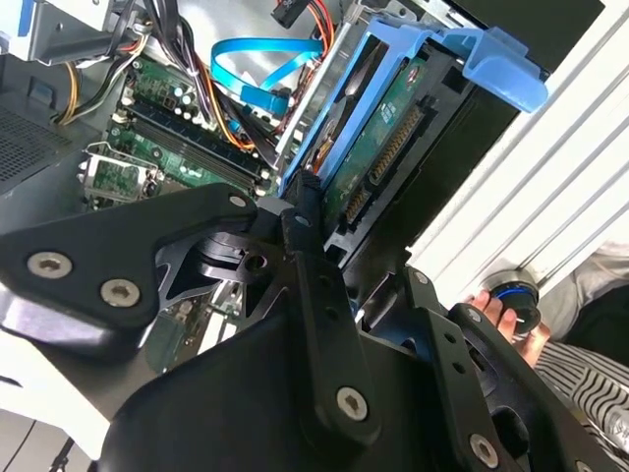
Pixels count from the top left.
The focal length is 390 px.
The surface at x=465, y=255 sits 47 cm from the camera.
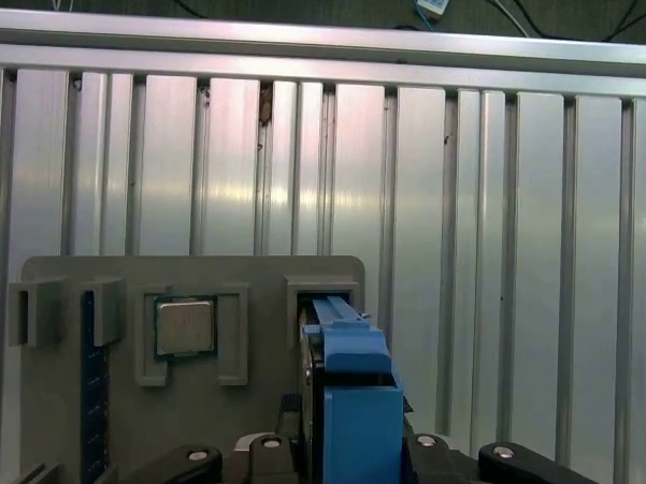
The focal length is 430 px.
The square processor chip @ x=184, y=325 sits 25 cm from the camera.
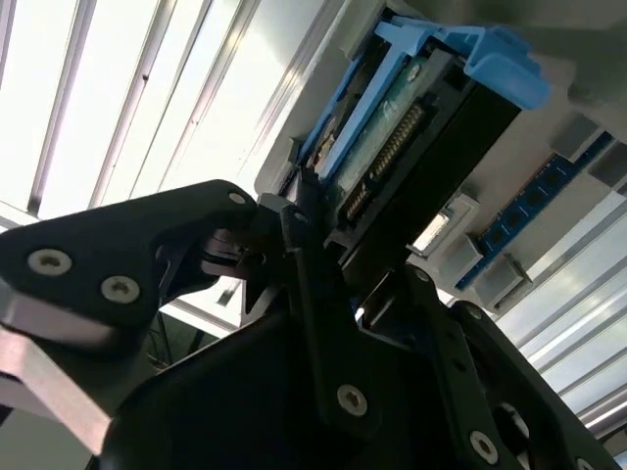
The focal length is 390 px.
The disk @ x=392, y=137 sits 11 cm from the camera.
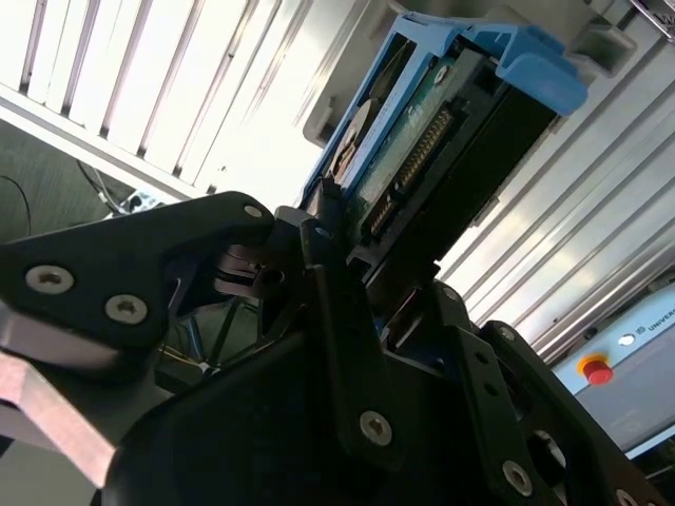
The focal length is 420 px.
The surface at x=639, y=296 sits 49 cm from the camera.
